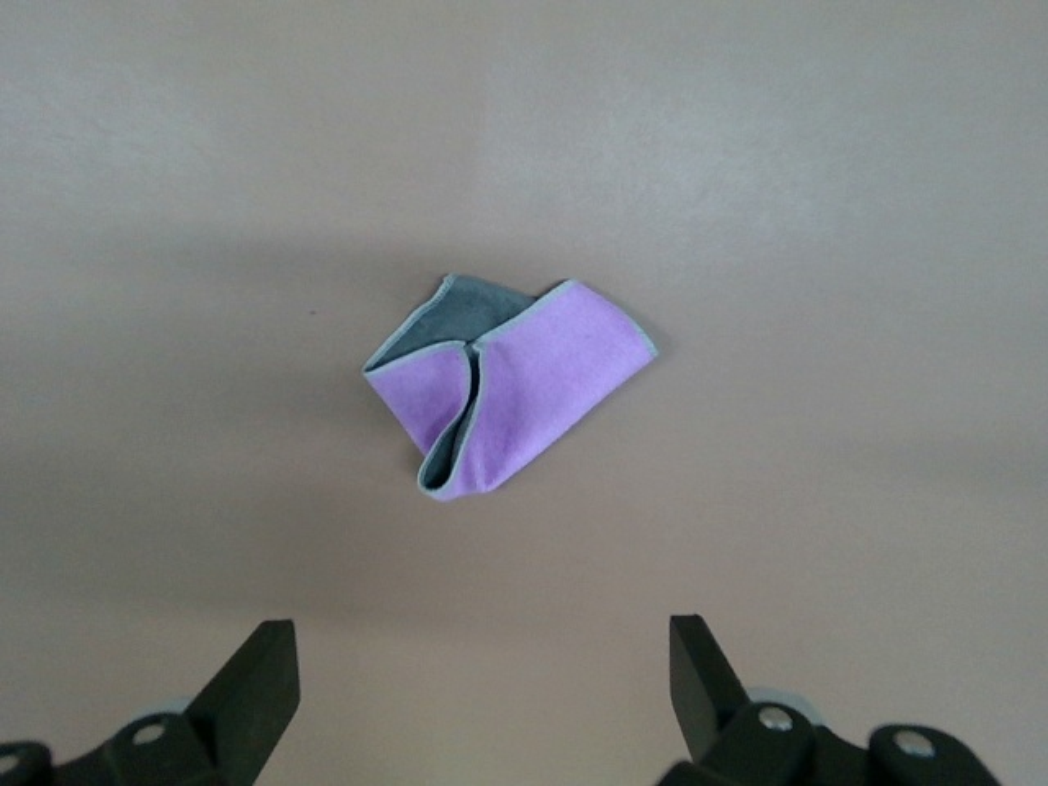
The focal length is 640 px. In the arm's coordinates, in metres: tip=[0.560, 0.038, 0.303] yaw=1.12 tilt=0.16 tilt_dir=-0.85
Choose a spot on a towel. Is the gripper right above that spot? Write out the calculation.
Towel: at (533, 388)
Where the gripper would land: (535, 369)
Offset right in the picture ≈ -0.002 m
Offset up in the picture ≈ -0.014 m
Picture right, in the arm's axes = (cos(yaw), sin(yaw)) = (cos(1.12), sin(1.12)) = (0.436, 0.900)
Picture up, in the arm's axes = (-sin(yaw), cos(yaw)) = (-0.900, 0.436)
Move = offset right × picture right + offset up × picture up = -0.002 × (0.436, 0.900) + (-0.014) × (-0.900, 0.436) = (0.012, -0.008) m
Goal = tip + move = (0.560, 0.038) + (0.012, -0.008) = (0.572, 0.030) m
Length of the move = √(0.012² + (-0.008)²) = 0.014 m
Lined up (within 0.02 m)? 0.014 < 0.02, so yes
